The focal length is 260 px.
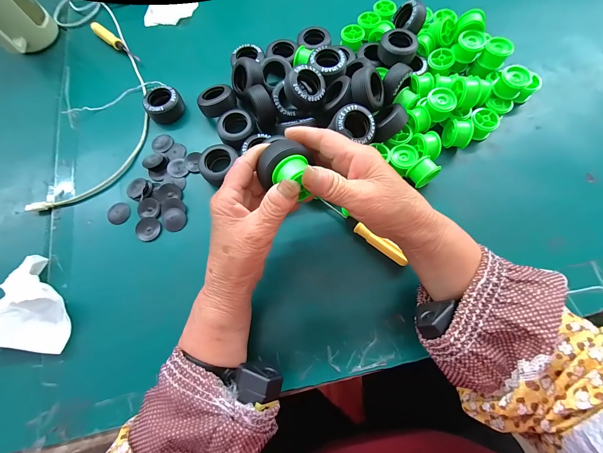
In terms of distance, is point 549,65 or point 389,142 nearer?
point 389,142

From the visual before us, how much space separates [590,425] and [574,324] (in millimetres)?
65

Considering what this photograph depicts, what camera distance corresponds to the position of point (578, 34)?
1.202 ft

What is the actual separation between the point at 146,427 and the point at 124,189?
25.9 cm

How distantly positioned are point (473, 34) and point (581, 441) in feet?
1.39

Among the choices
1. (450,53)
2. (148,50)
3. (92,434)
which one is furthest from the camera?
(148,50)

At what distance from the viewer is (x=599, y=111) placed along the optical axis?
34.0 centimetres

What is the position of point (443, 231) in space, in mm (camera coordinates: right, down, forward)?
(111, 4, 200)

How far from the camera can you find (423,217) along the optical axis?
0.639 ft

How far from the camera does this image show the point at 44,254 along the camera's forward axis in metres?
0.30

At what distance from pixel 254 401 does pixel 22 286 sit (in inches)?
10.94

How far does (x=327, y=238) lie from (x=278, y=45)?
0.952ft

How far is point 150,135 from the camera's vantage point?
0.35m

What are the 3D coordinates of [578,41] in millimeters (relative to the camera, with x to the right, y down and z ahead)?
(389, -259, 359)

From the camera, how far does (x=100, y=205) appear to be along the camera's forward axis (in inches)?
12.56

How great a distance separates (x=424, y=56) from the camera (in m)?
0.35

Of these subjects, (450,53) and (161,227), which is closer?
(161,227)

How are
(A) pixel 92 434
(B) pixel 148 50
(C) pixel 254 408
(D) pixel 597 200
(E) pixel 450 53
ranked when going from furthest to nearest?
1. (B) pixel 148 50
2. (E) pixel 450 53
3. (D) pixel 597 200
4. (A) pixel 92 434
5. (C) pixel 254 408

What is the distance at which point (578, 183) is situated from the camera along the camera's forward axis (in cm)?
30.3

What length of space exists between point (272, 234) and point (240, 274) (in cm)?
4.0

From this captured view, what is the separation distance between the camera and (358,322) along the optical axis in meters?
0.29

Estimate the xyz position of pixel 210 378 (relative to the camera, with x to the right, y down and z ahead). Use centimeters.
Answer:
(-7.0, 11.6, 19.5)
